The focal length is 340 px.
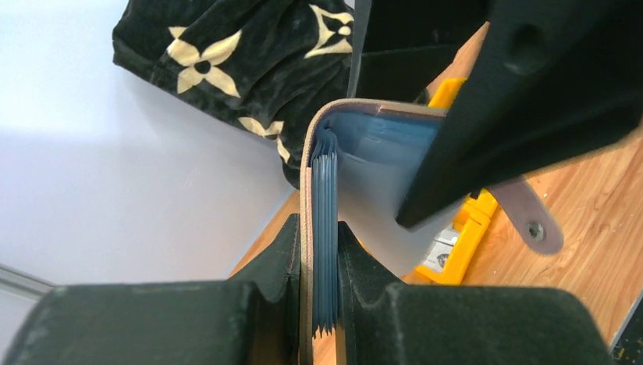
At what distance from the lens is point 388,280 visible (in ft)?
0.27

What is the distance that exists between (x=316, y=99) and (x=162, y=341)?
613 millimetres

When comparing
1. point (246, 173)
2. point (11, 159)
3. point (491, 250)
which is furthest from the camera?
point (246, 173)

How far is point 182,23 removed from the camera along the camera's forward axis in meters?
0.57

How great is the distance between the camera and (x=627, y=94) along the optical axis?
0.275 ft

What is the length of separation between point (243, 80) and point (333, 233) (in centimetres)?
56.9

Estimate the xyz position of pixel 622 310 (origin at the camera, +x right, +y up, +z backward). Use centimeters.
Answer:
(32.2, -13.7, -35.2)

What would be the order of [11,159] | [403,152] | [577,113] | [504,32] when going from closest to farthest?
[504,32] < [577,113] < [403,152] < [11,159]

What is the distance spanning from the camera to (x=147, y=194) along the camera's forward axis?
2.435 feet

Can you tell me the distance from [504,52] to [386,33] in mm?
58

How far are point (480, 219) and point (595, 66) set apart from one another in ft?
1.42

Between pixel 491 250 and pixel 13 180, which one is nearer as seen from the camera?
pixel 491 250

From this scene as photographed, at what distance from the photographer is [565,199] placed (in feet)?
1.49

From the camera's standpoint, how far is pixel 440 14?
12.4cm

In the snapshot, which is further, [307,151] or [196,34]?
[196,34]

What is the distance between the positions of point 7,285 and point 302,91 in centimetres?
65.5

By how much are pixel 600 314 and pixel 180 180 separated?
30.12 inches

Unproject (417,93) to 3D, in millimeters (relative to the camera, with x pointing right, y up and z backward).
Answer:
(42, 39, -147)

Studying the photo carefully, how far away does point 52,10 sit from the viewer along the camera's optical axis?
598 millimetres

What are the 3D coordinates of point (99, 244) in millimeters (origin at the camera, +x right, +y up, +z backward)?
(-472, -131, -715)

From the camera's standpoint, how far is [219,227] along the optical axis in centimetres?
84.3

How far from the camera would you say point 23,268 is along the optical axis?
0.66 metres

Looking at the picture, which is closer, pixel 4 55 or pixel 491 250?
pixel 491 250
